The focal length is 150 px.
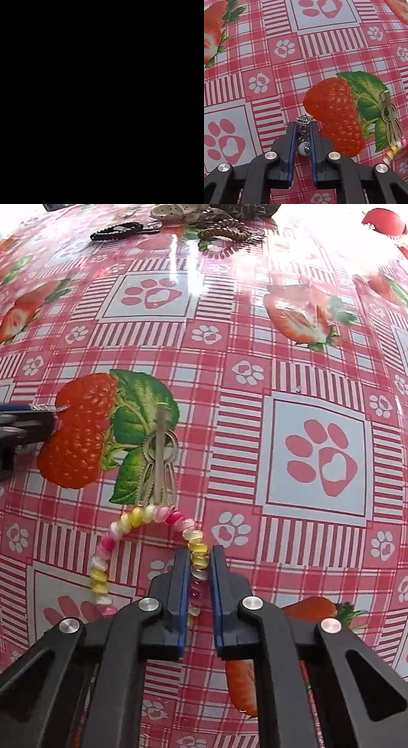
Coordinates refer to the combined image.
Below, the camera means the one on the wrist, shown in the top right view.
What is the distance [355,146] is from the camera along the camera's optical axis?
0.436ft

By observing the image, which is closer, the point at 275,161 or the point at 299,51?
the point at 275,161

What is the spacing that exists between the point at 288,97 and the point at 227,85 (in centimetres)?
6.1

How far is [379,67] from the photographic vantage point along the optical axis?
13.9cm

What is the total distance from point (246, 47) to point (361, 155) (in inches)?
6.04

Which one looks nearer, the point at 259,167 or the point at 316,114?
the point at 259,167

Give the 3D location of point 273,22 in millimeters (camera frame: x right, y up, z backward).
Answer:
(-34, 81, -138)

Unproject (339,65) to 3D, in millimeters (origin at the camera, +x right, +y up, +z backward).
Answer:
(31, 34, -137)

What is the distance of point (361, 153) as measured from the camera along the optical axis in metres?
0.13

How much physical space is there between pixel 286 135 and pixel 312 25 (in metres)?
0.11

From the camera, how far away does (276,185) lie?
0.07 meters

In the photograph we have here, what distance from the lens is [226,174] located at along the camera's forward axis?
0.210 feet

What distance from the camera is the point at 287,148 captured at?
90 mm

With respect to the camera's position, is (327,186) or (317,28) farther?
(317,28)

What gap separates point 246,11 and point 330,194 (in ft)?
0.69

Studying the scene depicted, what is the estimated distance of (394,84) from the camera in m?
0.14

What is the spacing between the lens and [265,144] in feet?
0.43
